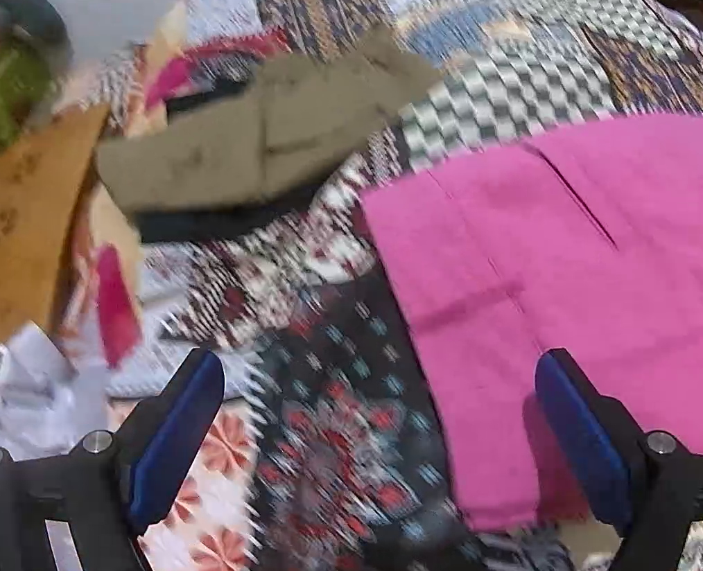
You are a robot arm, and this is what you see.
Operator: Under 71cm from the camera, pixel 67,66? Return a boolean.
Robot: false
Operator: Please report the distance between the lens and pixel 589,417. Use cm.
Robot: 8.0
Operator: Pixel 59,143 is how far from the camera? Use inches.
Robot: 21.9
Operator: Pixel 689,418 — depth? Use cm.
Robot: 10.9
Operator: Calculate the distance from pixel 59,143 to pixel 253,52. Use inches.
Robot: 14.5
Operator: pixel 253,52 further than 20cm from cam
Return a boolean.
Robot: true
